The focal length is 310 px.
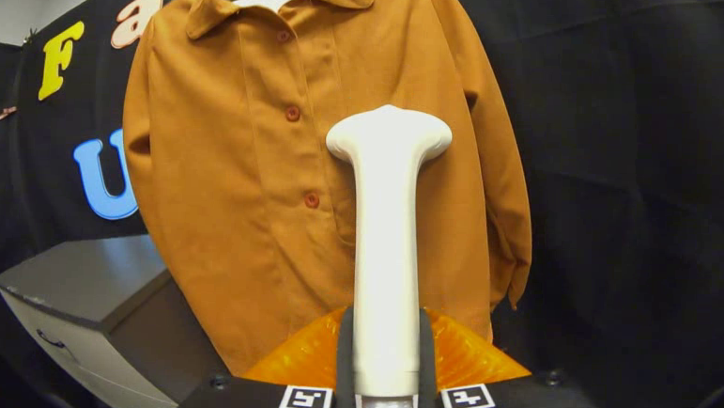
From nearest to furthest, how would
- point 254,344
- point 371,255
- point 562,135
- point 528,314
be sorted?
point 371,255, point 254,344, point 562,135, point 528,314

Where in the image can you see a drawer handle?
[50, 341]

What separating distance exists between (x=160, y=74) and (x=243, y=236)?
23.8 centimetres

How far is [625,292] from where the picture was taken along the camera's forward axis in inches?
16.99

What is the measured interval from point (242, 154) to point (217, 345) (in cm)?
27.3

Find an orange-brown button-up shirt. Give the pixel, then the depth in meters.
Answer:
[250,157], 0.285 meters

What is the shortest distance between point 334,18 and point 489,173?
0.865ft

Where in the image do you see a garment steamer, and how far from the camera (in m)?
(387, 224), 0.143 m

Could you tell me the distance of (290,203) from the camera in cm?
29.5

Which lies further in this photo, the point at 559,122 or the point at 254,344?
the point at 559,122

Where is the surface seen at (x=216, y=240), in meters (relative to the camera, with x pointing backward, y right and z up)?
(-0.288, -0.148, -0.044)

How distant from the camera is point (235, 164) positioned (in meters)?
0.284

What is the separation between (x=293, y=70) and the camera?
0.275 m

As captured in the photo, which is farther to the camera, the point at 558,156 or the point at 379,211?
the point at 558,156

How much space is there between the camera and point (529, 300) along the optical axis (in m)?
0.771

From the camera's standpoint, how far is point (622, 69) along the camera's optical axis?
0.339m

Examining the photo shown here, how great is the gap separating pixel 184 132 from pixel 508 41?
2.623 feet

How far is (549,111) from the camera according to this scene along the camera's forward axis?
22.59 inches

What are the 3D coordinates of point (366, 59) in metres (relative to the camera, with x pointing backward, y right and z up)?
(-0.284, 0.002, 0.169)

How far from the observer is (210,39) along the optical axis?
0.264 metres
